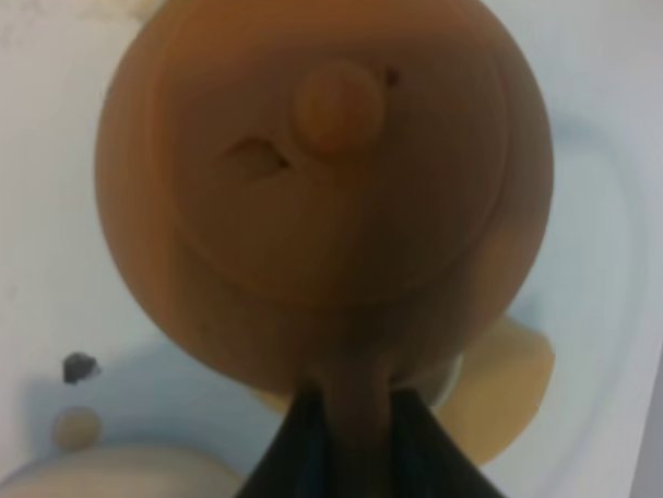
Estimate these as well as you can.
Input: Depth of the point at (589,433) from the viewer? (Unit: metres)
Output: 0.320 m.
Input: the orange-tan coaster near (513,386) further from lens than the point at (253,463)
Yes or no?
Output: Yes.
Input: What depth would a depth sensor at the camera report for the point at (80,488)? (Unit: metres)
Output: 0.199 m.
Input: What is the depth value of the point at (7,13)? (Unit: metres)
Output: 0.168 m.
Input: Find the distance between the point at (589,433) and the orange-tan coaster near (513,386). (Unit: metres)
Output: 0.070 m.
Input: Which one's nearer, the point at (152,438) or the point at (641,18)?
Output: The point at (152,438).
